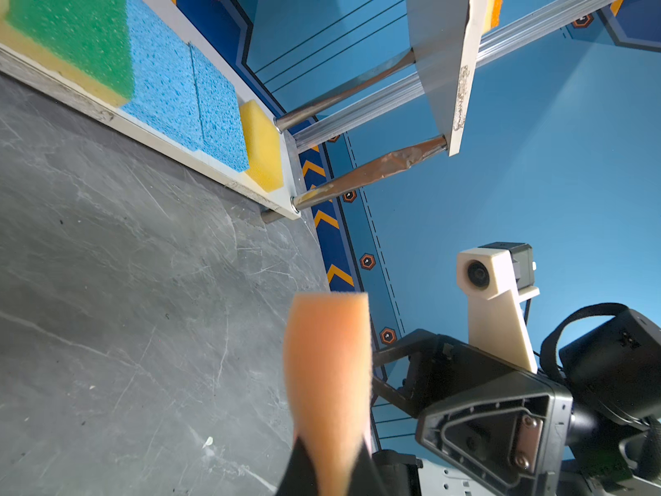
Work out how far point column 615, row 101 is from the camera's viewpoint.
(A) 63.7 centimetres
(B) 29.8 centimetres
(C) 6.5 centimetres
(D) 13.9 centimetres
A

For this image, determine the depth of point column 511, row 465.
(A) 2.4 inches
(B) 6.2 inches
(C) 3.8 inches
B

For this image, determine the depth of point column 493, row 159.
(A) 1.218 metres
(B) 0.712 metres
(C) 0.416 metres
B

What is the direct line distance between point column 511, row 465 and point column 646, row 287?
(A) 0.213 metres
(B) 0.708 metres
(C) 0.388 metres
B

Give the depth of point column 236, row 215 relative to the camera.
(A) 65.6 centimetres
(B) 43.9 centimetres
B

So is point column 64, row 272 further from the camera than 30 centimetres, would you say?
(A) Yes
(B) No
B

